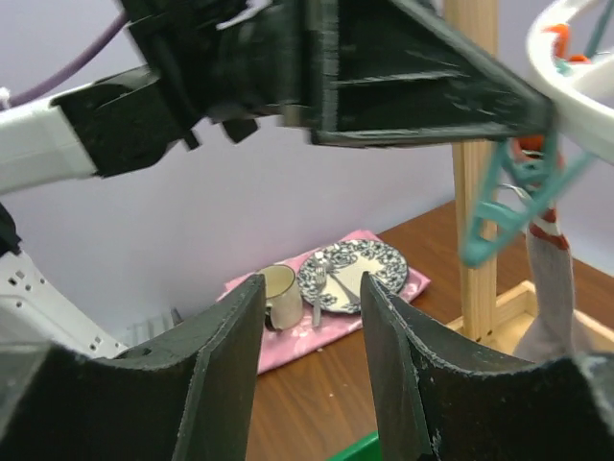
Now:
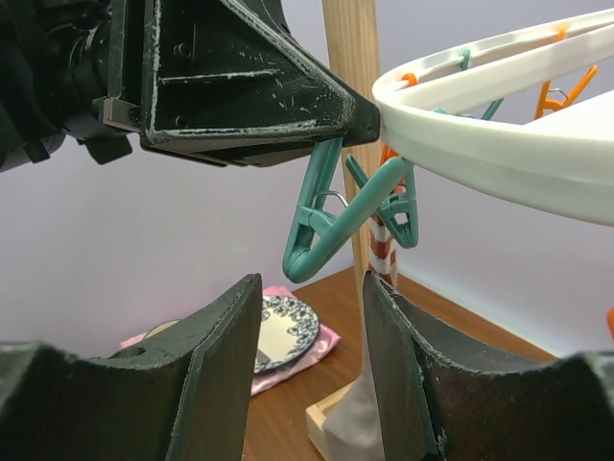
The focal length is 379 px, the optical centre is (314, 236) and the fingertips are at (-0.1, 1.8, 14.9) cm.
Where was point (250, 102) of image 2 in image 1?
[424, 102]
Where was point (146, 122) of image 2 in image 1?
[317, 123]
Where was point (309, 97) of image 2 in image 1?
[491, 99]
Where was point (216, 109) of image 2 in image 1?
[385, 108]
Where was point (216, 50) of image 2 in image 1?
[384, 49]
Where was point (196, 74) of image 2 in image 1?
[366, 75]
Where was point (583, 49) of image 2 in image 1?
out of view
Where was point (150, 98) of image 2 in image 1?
[320, 101]
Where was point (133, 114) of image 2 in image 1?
[304, 115]
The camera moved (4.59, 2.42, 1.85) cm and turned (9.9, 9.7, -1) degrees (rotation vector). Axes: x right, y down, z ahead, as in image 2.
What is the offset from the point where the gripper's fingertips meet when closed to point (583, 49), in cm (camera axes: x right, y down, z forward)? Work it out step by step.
Same point in image 1: out of view, so can't triangulate
Depth by eye ≈ 18.9 cm
Right of the camera ≈ 13.6 cm
Down from the camera ≈ -9.5 cm
From the fingertips = (right, down, depth) - fingertips = (13.6, -9.5, 18.9) - (-0.1, 1.8, 14.9) = (13.7, -11.3, 4.0) cm
Would closing now pinch that exact spot? no
